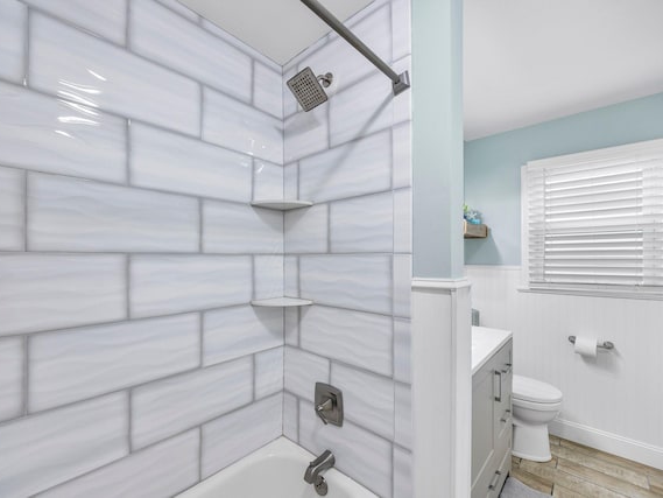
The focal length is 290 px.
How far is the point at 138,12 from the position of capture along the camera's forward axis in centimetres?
92

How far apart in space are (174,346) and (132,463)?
360mm

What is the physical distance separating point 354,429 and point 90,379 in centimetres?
89

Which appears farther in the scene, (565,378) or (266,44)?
(565,378)

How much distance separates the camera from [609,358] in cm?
212

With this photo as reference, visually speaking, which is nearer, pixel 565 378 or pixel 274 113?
pixel 274 113

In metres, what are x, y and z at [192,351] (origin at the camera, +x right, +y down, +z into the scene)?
(-0.50, 0.37, 1.03)

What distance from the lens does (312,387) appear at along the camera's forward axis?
1239 millimetres

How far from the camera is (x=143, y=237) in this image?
0.92m

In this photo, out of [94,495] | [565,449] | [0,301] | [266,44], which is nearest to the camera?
[0,301]

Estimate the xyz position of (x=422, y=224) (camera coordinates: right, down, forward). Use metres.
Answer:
(0.29, -0.08, 0.96)

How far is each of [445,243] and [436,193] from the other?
0.16 m

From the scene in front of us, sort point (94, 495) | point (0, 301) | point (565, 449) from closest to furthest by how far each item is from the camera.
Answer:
point (0, 301) < point (94, 495) < point (565, 449)

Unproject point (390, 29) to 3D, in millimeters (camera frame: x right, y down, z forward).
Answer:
(199, -747, 1008)

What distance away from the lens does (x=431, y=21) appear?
36.7 inches

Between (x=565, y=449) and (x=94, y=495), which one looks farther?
(x=565, y=449)

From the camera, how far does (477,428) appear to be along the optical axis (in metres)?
1.27

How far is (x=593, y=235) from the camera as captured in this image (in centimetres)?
218

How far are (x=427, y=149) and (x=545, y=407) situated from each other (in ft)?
6.38

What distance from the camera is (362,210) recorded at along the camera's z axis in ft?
3.55

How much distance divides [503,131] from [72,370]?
311 centimetres

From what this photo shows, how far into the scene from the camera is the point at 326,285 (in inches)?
46.9

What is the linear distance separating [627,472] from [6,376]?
3.13m
